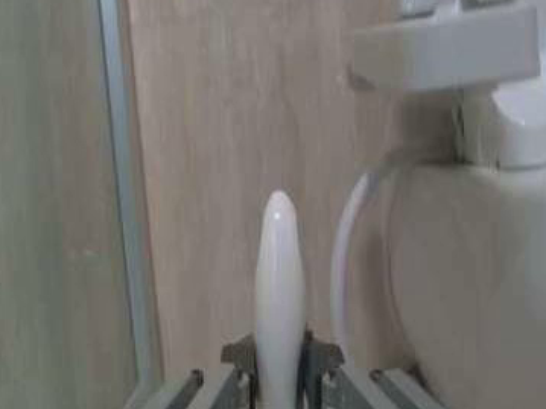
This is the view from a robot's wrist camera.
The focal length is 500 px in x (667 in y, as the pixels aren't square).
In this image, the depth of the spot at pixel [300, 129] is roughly 29 inches.
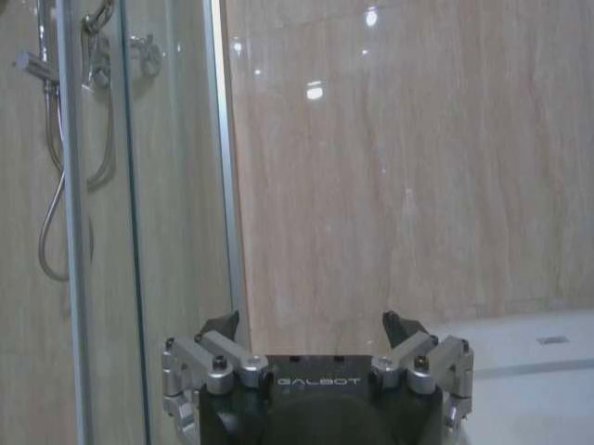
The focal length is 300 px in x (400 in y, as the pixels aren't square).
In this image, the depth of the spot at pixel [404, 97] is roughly 32 inches.
